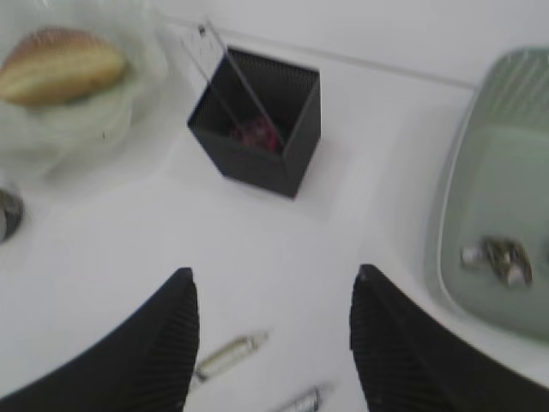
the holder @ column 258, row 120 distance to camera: 14.0 in.
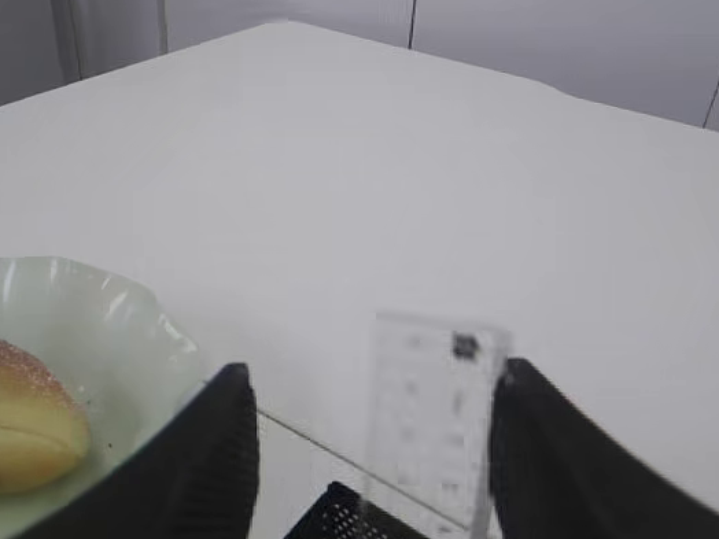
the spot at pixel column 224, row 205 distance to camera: 20.7 in.
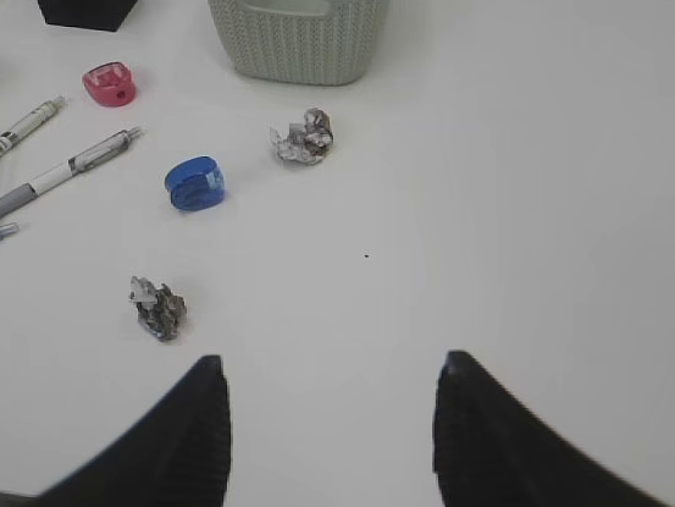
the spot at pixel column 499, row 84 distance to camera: 21.1 in.
